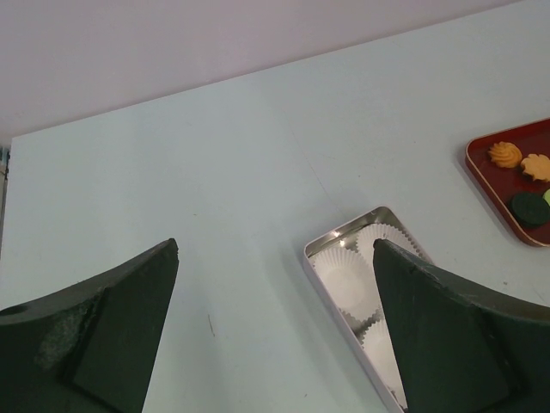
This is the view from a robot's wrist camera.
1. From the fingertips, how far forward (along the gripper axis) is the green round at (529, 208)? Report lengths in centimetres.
Ignoring sideways offset, the green round at (529, 208) is ahead of the fingertips along the tool axis by 17.6 cm.
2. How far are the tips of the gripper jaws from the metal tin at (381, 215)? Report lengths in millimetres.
The separation between the fingertips and the metal tin at (381, 215) measures 263 mm.
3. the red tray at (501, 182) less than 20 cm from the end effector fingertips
no
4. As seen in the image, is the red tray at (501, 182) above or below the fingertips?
In the image, the red tray at (501, 182) is above the fingertips.
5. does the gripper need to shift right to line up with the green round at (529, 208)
yes
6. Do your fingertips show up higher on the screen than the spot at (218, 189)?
No.
